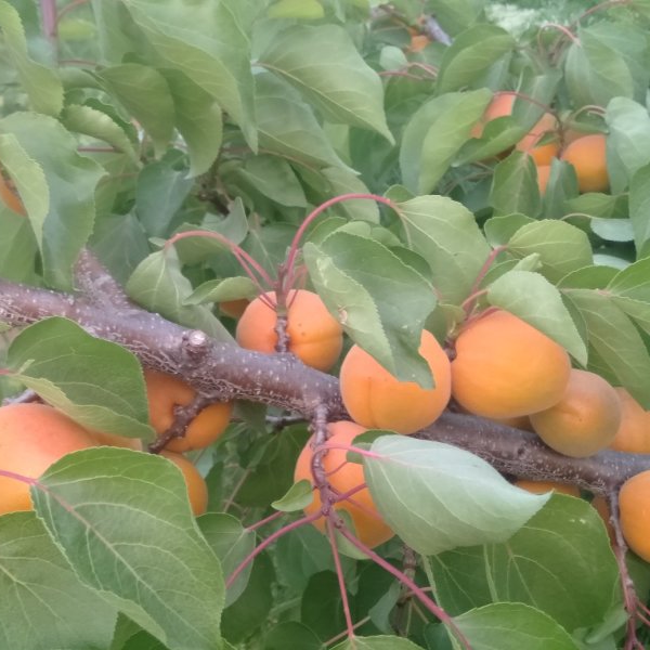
Quick question, how long is the yellow apricot near column 345, row 484? Give it in inches. Tell me briefly.
Answer:
Roughly 1.9 in at its longest.
